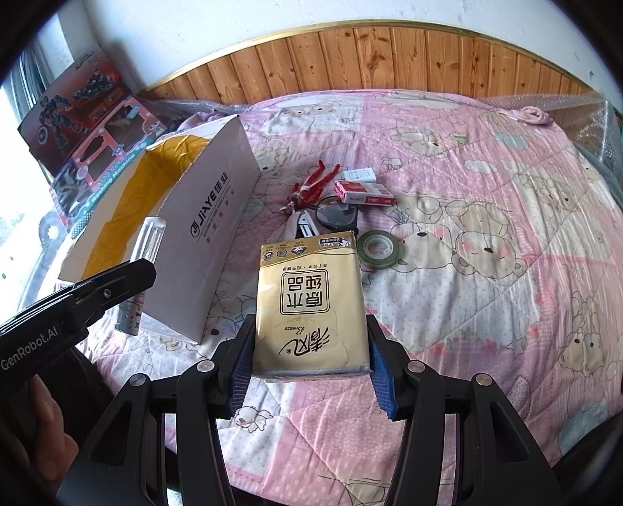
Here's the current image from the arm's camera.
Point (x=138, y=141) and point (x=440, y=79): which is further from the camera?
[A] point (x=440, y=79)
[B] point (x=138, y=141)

B

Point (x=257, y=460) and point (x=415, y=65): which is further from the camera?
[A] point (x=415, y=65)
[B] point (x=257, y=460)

A

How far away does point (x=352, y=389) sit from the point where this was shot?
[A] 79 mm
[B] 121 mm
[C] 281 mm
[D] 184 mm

D

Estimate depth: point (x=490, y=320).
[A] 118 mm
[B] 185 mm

B

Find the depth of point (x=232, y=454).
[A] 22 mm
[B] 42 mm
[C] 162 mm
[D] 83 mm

C

